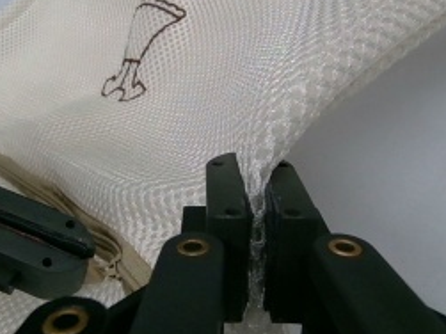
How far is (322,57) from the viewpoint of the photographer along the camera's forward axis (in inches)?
4.58

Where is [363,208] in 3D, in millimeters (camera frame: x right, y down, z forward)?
(60, 18, 168)

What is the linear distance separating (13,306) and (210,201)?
138 mm

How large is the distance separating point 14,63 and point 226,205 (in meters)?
0.276

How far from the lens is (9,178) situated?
8.59 inches

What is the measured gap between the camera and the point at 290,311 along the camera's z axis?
80 millimetres

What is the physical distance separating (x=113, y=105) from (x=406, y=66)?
16.6 cm

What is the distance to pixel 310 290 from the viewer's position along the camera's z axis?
0.075m

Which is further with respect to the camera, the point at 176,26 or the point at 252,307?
the point at 176,26

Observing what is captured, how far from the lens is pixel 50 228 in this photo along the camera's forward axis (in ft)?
0.365

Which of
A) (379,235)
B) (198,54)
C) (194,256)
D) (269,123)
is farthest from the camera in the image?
(198,54)

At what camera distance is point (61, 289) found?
0.365 feet

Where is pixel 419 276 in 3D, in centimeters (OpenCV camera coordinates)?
(7.4, 4.1, 14.7)

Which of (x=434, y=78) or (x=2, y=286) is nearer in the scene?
(x=2, y=286)

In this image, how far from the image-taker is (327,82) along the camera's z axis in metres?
0.106

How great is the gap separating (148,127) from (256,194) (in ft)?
0.435

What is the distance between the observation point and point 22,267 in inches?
4.60

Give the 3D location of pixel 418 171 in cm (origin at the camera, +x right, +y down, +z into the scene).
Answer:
(8.6, 0.2, 17.2)

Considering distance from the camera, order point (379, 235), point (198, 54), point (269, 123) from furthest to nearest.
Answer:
point (198, 54)
point (379, 235)
point (269, 123)

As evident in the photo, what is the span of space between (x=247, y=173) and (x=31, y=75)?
24.0 cm

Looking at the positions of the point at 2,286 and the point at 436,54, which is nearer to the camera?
the point at 2,286

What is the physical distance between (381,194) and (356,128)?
0.123 feet

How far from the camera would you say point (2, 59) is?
0.967ft
